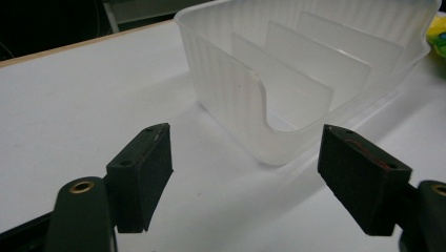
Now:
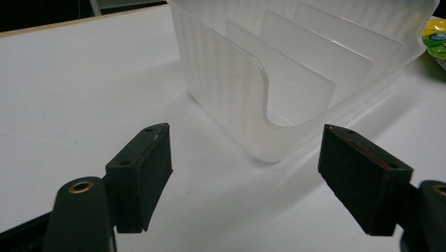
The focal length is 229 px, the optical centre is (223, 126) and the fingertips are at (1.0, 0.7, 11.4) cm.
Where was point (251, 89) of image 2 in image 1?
[252, 98]
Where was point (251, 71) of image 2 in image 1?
[250, 83]
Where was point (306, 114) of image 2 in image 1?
[309, 119]
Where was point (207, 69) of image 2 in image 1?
[214, 81]
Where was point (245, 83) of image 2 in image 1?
[246, 93]
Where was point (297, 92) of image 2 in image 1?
[299, 99]
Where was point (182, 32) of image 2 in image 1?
[190, 48]
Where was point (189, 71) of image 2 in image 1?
[198, 83]
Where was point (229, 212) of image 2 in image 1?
[236, 213]
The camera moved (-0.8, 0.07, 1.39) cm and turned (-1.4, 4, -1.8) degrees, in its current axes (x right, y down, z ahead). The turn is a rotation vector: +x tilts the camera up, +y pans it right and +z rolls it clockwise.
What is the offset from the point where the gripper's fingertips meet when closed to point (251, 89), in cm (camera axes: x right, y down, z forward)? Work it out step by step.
In image 1: (252, 98)
Lens distortion: small
Corrected for the turn = (252, 98) rotated by (1.4, -4, 1.8) degrees = (237, 93)
Disparity in x = 237 − 251 = -14 px
Pixels from centre = 237 − 223 = 14 px
Depth = (focal length × move right − pixels from centre × move ahead) / disparity = (229 × (-0.8) − 14 × 1.39) / (-14) = (-183.2 − 19.46) / (-14) = -202.66 / (-14) = 14.5 cm
Right of the camera = (x − centre x) × depth / focal length = (251 − 223) × 14.5 / 229 = 1.8 cm
Down from the camera = (y − centre y) × depth / focal length = (89 − 126) × 14.5 / 229 = -2.3 cm
Offset = (right, down, depth) − fingertips = (1.8, -2.3, 14.5) − (1.0, 0.7, 11.4) = (0.8, -3.0, 3.1) cm
Between the fingers? no
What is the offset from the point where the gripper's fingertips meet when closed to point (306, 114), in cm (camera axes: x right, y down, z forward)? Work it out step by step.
In image 1: (309, 119)
Lens distortion: small
Corrected for the turn = (309, 119) rotated by (1.4, -4, 1.8) degrees = (292, 116)
Disparity in x = 292 − 306 = -14 px
Pixels from centre = 292 − 223 = 69 px
Depth = (focal length × move right − pixels from centre × move ahead) / disparity = (229 × (-0.8) − 69 × 1.39) / (-14) = (-183.2 − 95.91) / (-14) = -279.11 / (-14) = 19.9 cm
Right of the camera = (x − centre x) × depth / focal length = (306 − 223) × 19.9 / 229 = 7.2 cm
Down from the camera = (y − centre y) × depth / focal length = (114 − 126) × 19.9 / 229 = -1.0 cm
Offset = (right, down, depth) − fingertips = (7.2, -1.0, 19.9) − (1.0, 0.7, 11.4) = (6.2, -1.7, 8.5) cm
Between the fingers? no
